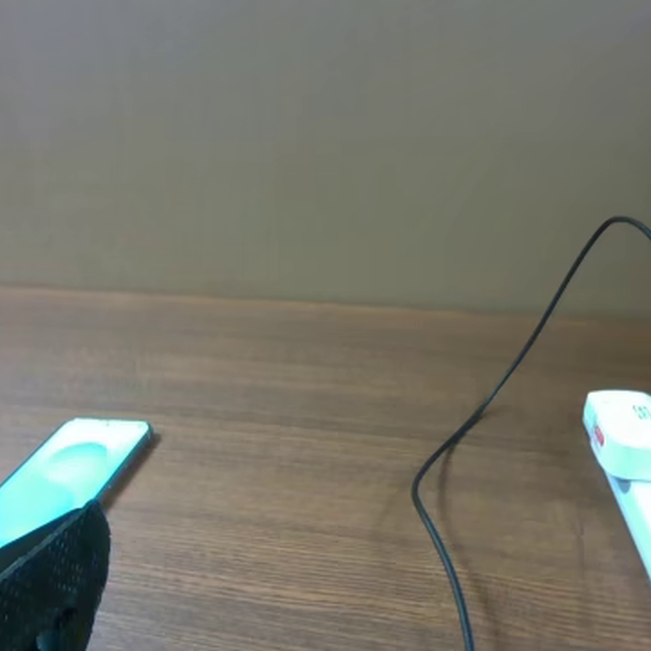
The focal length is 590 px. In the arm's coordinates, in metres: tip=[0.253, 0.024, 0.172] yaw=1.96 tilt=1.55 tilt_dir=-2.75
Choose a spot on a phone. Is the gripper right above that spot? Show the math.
Phone: pixel (64, 476)
Going straight down, the gripper lands: below the picture
Offset right in the picture ≈ -0.212 m
Offset up in the picture ≈ 0.229 m
Picture right, in the arm's axes = (cos(yaw), sin(yaw)) = (cos(1.96), sin(1.96)) = (-0.379, 0.925)
Picture up, in the arm's axes = (-sin(yaw), cos(yaw)) = (-0.925, -0.379)
Move = offset right × picture right + offset up × picture up = -0.212 × (-0.379, 0.925) + 0.229 × (-0.925, -0.379) = (-0.131, -0.283) m
Goal = tip + move = (0.253, 0.024) + (-0.131, -0.283) = (0.122, -0.259) m
Length of the move = √((-0.131)² + (-0.283)²) = 0.312 m
Lined up (within 0.02 m)? 0.312 ≥ 0.02, so no
